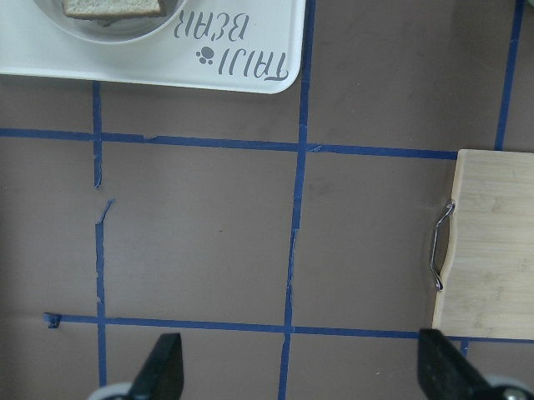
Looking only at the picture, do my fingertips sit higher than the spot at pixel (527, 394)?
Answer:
yes
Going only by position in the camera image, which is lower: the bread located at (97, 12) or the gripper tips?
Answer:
the gripper tips
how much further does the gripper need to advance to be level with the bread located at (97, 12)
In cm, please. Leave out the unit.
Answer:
26.9
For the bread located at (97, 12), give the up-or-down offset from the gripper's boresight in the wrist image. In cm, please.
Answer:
up 22.5
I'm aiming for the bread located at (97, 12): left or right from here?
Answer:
left
